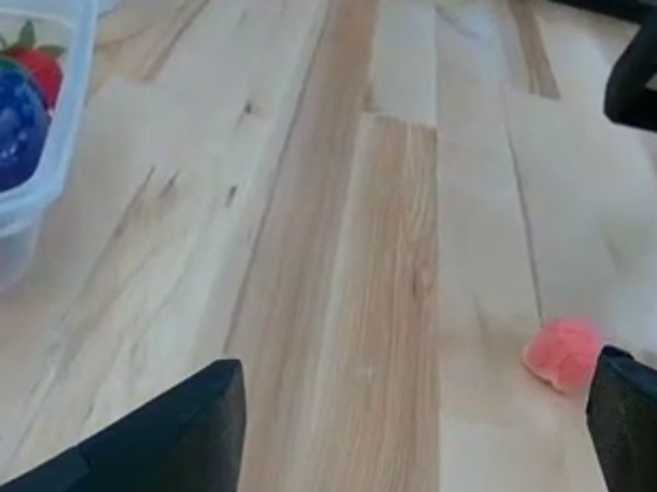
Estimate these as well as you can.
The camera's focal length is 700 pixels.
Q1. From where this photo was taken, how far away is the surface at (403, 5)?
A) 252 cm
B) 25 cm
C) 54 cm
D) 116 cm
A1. C)

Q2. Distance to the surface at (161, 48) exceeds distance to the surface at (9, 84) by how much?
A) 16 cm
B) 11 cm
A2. A)

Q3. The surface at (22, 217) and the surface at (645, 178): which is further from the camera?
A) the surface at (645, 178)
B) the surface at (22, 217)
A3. A)

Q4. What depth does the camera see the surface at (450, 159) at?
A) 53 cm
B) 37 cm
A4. B)

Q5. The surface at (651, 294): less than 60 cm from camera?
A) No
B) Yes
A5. B)

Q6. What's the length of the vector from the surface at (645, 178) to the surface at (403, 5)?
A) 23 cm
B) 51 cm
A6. A)

